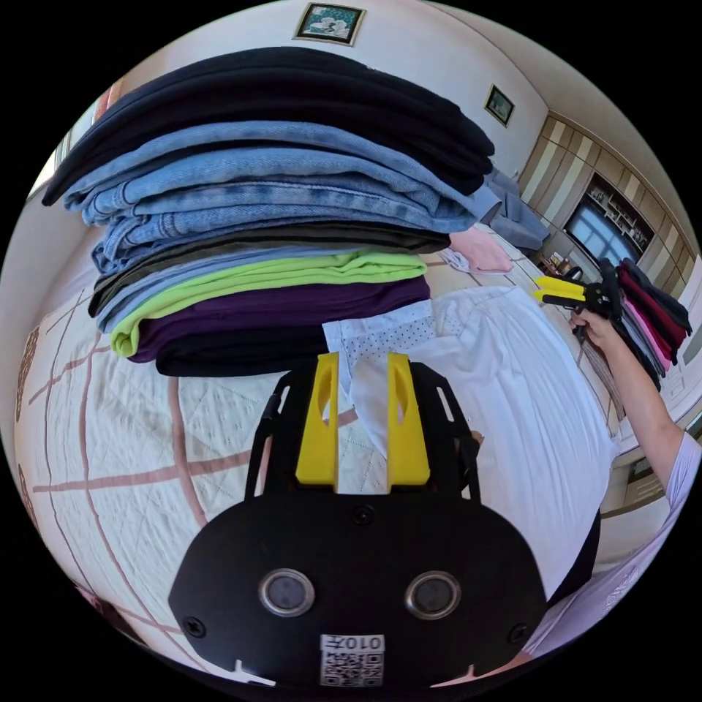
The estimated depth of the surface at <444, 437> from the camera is 7 cm.
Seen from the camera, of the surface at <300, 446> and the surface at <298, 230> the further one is the surface at <298, 230>.
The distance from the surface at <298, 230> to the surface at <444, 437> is 17 cm.
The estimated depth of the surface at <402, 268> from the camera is 20 cm.
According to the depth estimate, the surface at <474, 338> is 28 cm from the camera.
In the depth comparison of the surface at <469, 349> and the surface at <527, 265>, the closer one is the surface at <469, 349>.
